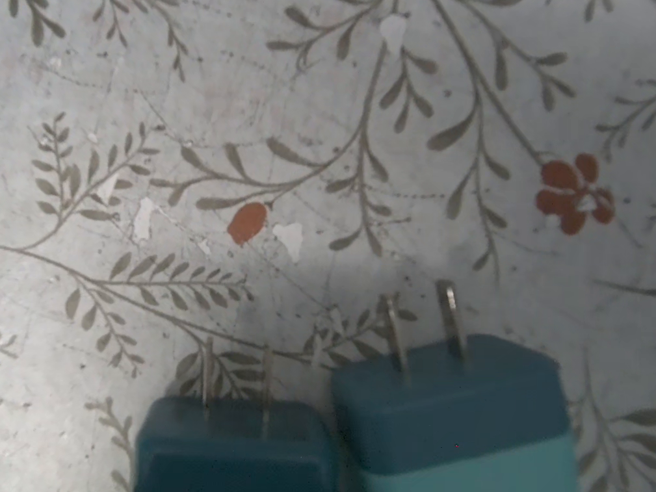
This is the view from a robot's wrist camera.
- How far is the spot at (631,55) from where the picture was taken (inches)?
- 5.1 in
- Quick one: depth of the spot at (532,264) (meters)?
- 0.124 m
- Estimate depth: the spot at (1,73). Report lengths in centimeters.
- 9.7 cm
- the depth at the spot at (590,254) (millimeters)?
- 126 mm
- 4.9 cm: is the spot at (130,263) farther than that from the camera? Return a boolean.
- true
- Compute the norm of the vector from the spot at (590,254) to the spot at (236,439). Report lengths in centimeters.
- 9.8 cm
